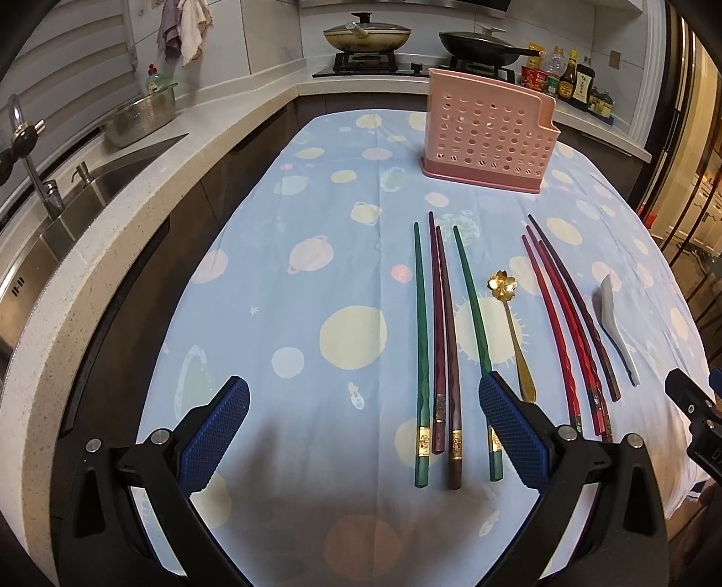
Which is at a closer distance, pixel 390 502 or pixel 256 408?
pixel 390 502

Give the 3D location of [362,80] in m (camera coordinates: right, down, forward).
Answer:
(0.003, -0.589, 0.616)

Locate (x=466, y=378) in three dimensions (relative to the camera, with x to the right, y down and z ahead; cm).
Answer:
(7.5, 6.0, 18.3)

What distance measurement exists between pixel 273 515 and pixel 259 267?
0.21 metres

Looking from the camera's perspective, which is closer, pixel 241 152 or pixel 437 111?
pixel 437 111

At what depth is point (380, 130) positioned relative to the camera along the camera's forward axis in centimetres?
45.4

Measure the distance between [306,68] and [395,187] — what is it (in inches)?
43.92

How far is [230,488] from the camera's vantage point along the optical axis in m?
0.14

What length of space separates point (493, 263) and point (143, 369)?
41.9cm

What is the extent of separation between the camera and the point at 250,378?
0.19m

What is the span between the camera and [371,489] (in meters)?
0.14

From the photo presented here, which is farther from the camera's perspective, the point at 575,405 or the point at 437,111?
the point at 437,111

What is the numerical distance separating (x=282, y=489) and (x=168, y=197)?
347 millimetres

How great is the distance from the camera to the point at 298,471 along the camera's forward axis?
147 mm

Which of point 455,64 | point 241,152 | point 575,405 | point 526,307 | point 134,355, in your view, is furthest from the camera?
point 455,64

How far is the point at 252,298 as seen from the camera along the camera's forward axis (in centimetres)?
23.1

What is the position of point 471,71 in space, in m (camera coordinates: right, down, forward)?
(0.411, -0.825, 0.744)

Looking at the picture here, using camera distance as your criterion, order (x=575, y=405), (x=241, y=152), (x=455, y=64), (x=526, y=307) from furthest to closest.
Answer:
1. (x=455, y=64)
2. (x=241, y=152)
3. (x=526, y=307)
4. (x=575, y=405)

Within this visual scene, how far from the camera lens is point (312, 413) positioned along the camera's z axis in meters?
0.17

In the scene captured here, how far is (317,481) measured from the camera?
143mm

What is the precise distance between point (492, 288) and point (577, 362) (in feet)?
0.34

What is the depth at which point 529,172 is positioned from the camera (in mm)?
316

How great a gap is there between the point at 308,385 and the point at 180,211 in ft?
1.04
